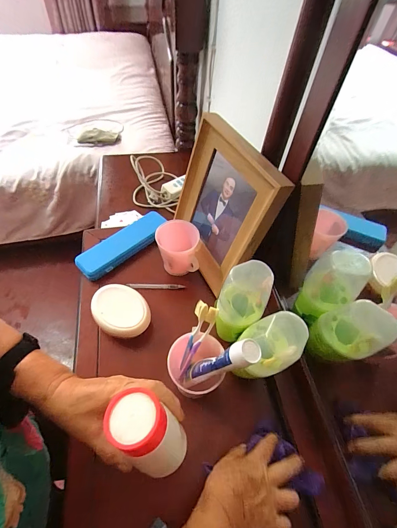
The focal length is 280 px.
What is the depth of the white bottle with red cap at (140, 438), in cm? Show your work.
Edge pixels: (111, 398), (180, 466)
Physical span parallel to the image plane ~ 11.2 cm
Span in pixels = sqrt((180 - 111)**2 + (466 - 398)**2) = 97 px
Distance from the camera = focal length * physical span / span in pixels = 280 * 11.2 / 97 = 32.3 cm
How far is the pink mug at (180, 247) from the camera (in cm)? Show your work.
Edge pixels: (177, 219), (177, 276)
Physical span parallel to the image plane ~ 13.0 cm
Span in pixels = 276 - 219 = 57 px
Distance from the camera = focal length * physical span / span in pixels = 280 * 13.0 / 57 = 63.9 cm
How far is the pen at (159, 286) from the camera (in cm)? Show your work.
Edge pixels: (128, 286), (185, 286)
Physical span parallel to the image plane ~ 13.3 cm
Span in pixels = 185 - 128 = 57 px
Distance from the camera = focal length * physical span / span in pixels = 280 * 13.3 / 57 = 65.3 cm
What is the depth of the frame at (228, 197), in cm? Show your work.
Edge pixels: (287, 177), (200, 273)
Physical span parallel to the image plane ~ 27.5 cm
Span in pixels = sqrt((287 - 200)**2 + (273 - 177)**2) = 130 px
Distance from the camera = focal length * physical span / span in pixels = 280 * 27.5 / 130 = 59.2 cm
